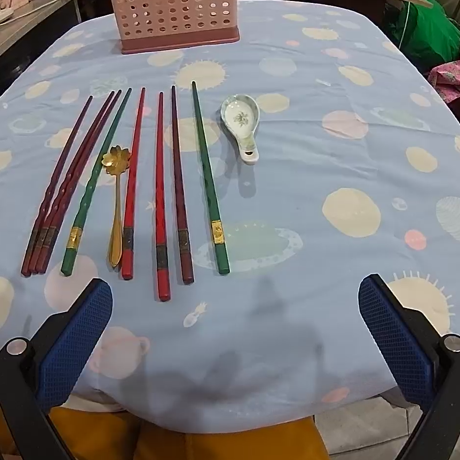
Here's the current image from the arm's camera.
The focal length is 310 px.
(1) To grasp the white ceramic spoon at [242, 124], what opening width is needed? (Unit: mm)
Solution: 31 mm
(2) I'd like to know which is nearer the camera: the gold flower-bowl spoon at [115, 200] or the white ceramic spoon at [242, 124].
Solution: The gold flower-bowl spoon
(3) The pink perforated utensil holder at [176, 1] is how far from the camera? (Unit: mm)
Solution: 359 mm
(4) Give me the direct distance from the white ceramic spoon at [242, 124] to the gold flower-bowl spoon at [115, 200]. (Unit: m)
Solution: 0.137 m
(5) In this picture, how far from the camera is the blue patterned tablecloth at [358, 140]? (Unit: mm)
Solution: 275 mm
